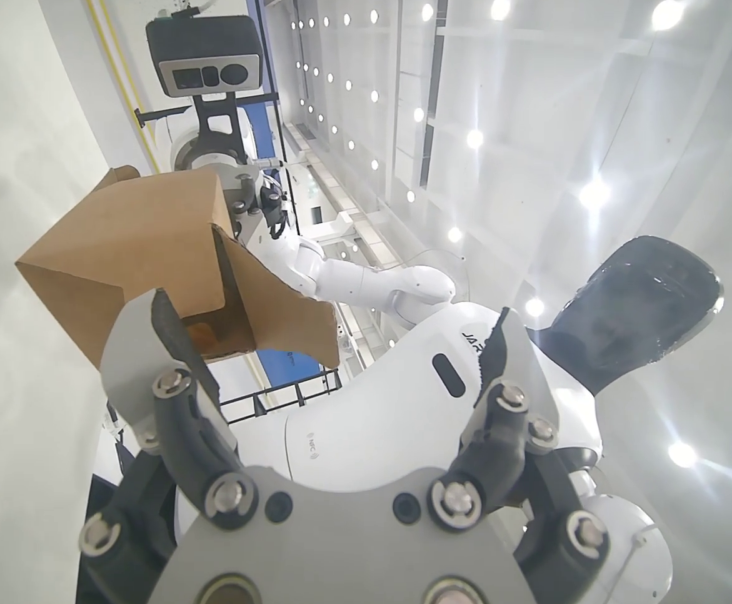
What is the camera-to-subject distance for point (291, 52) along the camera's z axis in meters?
6.43

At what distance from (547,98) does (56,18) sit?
4409 millimetres

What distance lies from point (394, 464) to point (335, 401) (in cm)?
13.6

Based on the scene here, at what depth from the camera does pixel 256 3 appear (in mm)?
2118

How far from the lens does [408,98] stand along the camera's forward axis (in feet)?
16.39

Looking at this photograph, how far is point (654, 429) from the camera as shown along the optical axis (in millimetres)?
3229

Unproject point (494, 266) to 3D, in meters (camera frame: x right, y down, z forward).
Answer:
(2.007, -0.561, 4.762)

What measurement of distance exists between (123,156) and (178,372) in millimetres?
2632

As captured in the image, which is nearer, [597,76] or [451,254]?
[597,76]

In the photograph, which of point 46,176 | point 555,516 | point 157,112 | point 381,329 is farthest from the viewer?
point 381,329

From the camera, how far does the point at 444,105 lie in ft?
14.79

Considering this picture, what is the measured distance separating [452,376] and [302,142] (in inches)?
313.11

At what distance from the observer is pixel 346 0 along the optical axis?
520.6 centimetres

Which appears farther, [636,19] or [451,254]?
[451,254]

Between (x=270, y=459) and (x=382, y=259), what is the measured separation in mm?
5990

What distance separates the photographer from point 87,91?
153.5 centimetres

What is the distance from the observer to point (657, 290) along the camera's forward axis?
43.2 centimetres

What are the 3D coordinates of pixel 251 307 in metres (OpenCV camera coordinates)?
(-0.055, 0.003, 0.141)

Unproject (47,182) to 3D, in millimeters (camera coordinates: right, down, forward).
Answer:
(-386, -145, 313)

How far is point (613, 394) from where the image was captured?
3.51 metres

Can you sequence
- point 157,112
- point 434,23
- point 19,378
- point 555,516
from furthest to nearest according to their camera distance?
point 434,23
point 157,112
point 19,378
point 555,516

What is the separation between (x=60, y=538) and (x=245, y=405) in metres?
2.60

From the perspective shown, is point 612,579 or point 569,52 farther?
point 569,52
